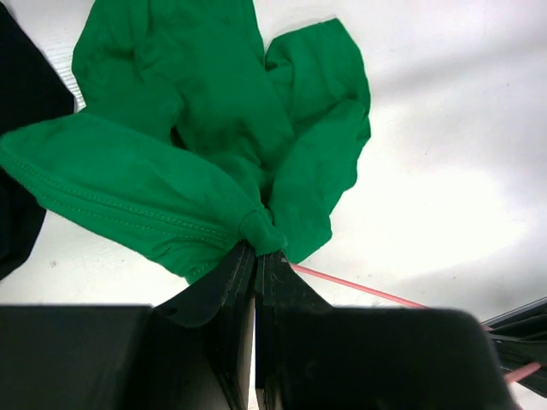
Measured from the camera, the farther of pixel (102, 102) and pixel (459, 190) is pixel (459, 190).
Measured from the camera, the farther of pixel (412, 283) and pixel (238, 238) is pixel (412, 283).
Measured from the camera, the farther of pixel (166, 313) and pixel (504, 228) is pixel (504, 228).
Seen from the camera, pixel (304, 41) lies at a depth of 368 mm.
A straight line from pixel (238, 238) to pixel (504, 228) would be 508 mm long.
